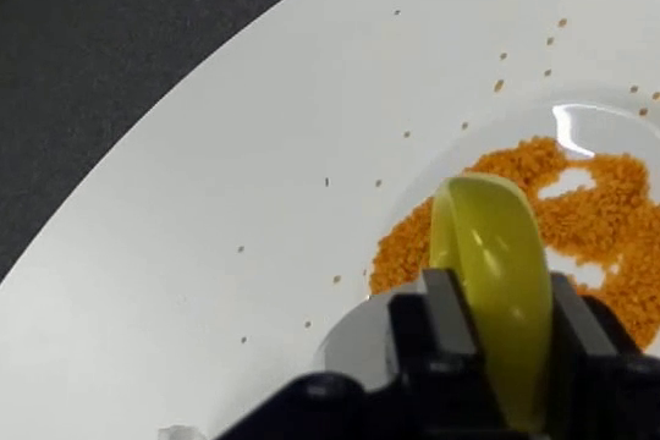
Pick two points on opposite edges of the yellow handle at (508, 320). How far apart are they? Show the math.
Actual size ≈ 5.3 cm
Edge pixels: (460, 174), (542, 420)
Size in pixels = sqrt((542 - 460)^2 + (420 - 174)^2) = 259 px
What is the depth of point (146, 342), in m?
0.617
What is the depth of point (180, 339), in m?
0.595
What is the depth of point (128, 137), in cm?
76.7
